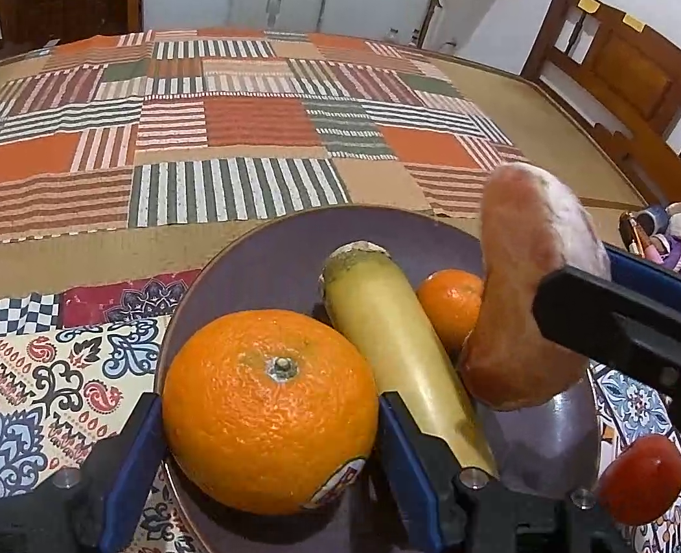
need distance the long yellow fruit located at column 402, row 347 to the striped patchwork mat located at column 207, row 138
a) 21 inches
b) 10 inches
Answer:
a)
Of the purple plate located at column 273, row 263 and the striped patchwork mat located at column 207, row 138, which has the smaller depth?
a) the purple plate
b) the striped patchwork mat
Answer:
a)
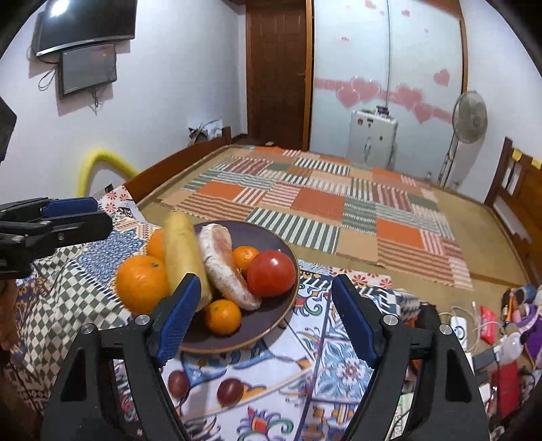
need distance the plate located at column 262, row 318 to the spot at column 212, row 243
No need to be exact.
Answer:
3 inches
Of the plate located at column 262, row 318 and the spot at column 208, row 292, which has the smaller depth?
a) the plate located at column 262, row 318
b) the spot at column 208, row 292
Answer:
b)
